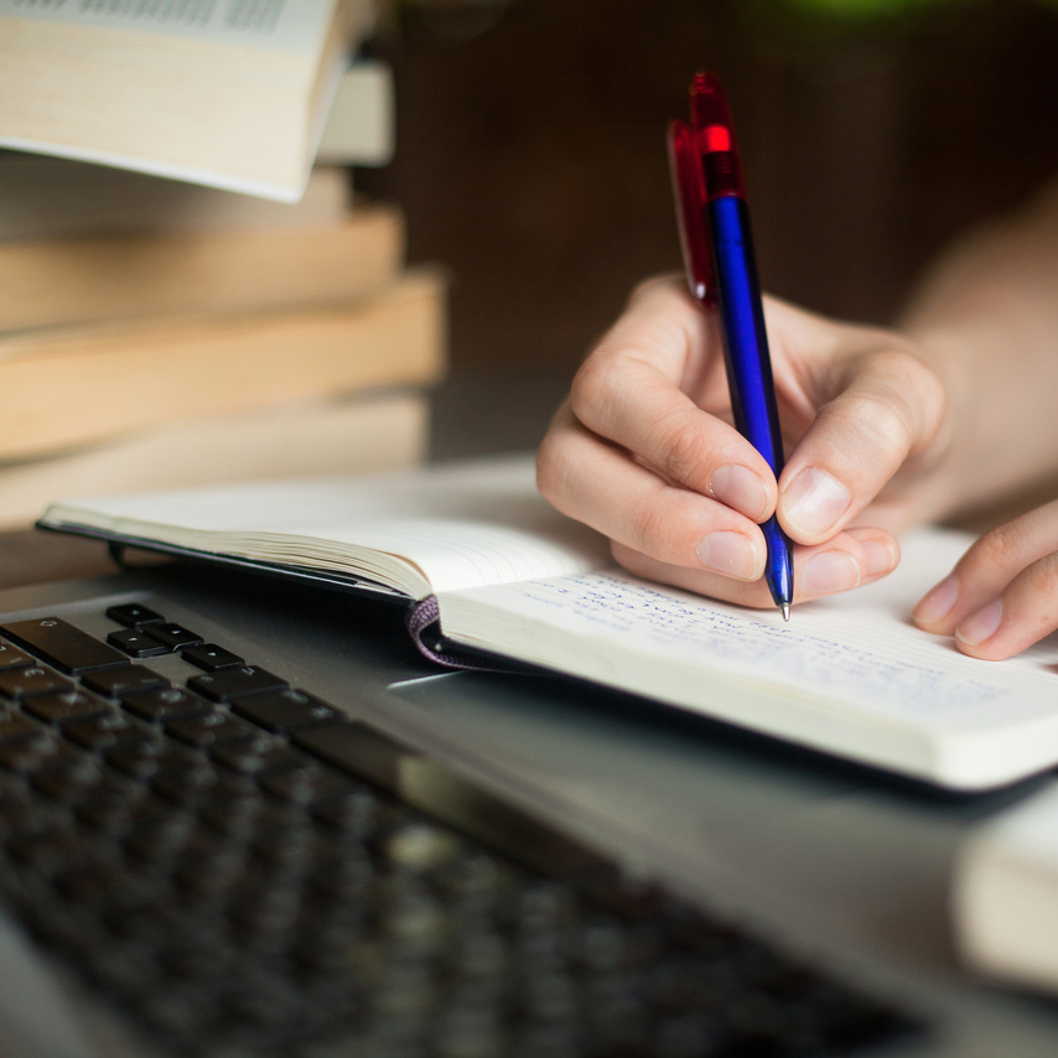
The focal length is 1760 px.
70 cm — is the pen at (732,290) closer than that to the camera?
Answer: yes
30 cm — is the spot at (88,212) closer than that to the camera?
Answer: no
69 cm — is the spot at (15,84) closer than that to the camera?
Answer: yes
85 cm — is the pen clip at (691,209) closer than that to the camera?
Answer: yes
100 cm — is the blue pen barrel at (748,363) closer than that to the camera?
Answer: yes
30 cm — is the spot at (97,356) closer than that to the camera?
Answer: no
